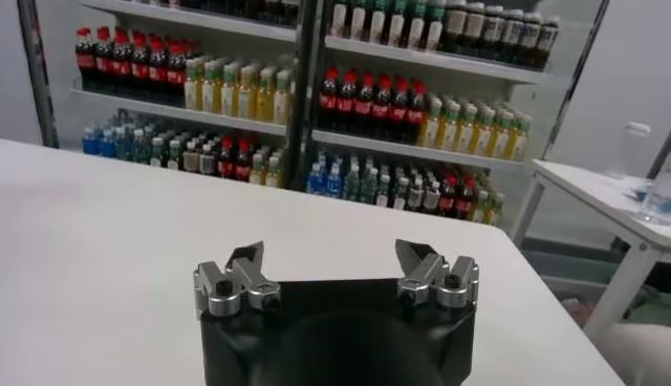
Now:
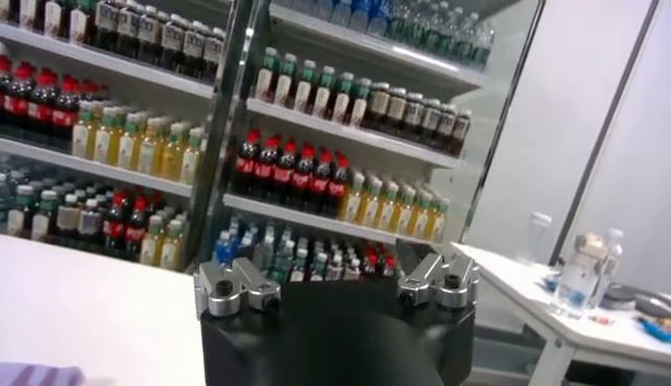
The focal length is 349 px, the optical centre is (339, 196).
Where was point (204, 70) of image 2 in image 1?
[284, 15]
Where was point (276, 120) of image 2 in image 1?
[352, 54]
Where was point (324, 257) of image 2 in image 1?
[406, 181]
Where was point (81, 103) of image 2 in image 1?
[186, 61]
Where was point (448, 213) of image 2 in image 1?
[530, 131]
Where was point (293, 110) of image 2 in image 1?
[368, 43]
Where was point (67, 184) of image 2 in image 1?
[184, 133]
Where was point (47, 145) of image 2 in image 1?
[167, 102]
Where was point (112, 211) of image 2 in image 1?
[223, 153]
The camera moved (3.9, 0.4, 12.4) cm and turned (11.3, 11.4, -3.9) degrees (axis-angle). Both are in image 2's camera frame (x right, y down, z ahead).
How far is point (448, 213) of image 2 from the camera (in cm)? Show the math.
Match in image 1: (530, 131)
Lens distortion: small
With the camera's turn undone = (530, 131) rotated by (-11.3, -11.4, 3.9) degrees = (447, 213)
Parallax in x = 447 - 448 = -1 px, too small to triangulate
Depth ≈ 142.3 cm
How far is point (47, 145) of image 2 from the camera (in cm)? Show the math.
Match in image 1: (167, 102)
Lens distortion: small
With the camera's turn undone = (167, 102) rotated by (-11.3, -11.4, 3.9) degrees = (85, 151)
Parallax in x = 85 - 47 = 38 px
Pixels from centre = 85 - 339 = -254 px
Depth = (focal length · move right - pixels from centre · move ahead) / parallax = (349 · 3.9 - (-254) · 12.4) / 38 = (1361.1 - (-3149.6)) / 38 = 4510.7 / 38 = 118.7 cm
